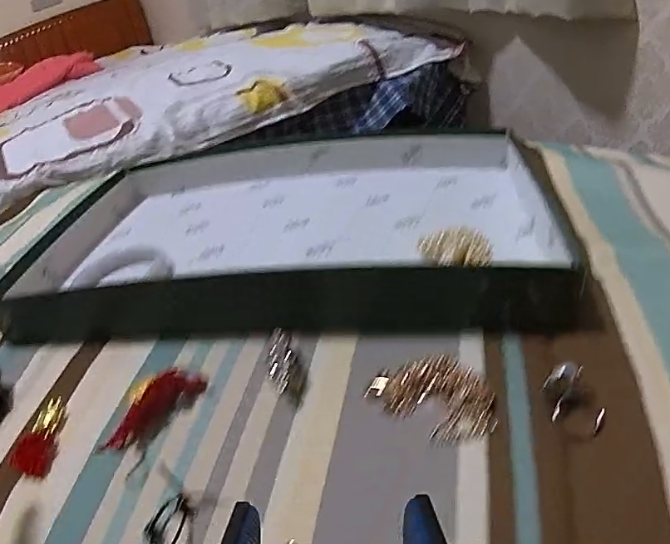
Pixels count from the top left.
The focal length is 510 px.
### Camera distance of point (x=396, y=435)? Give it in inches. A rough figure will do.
7 in.

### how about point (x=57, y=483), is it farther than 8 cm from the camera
Yes.

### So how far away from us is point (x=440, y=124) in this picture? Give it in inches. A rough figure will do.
42 in.

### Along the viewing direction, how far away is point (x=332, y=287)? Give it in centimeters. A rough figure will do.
22 cm.

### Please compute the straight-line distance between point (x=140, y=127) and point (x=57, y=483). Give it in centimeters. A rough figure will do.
70 cm.

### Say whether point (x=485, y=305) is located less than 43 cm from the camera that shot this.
Yes.

